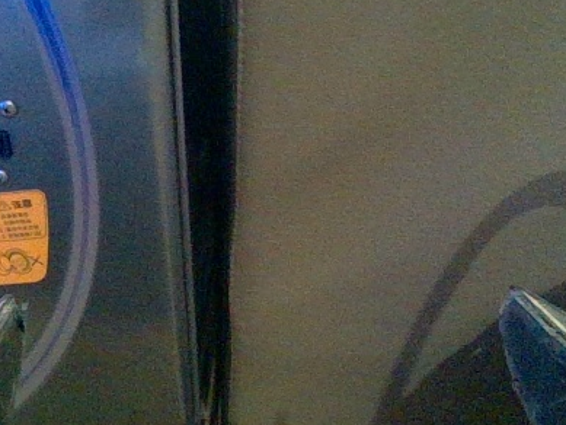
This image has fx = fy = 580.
How far does the arm still need to advance before the fingertips are even with the yellow-orange sticker @ [15, 236], in cm? Approximately 17.1 cm.
Align with the yellow-orange sticker @ [15, 236]: left or right? Left.
